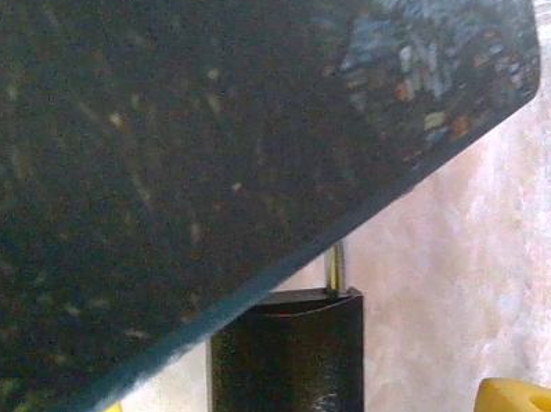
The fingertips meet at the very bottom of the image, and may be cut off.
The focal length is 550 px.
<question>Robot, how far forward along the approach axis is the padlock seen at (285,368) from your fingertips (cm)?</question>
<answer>0.9 centimetres.</answer>
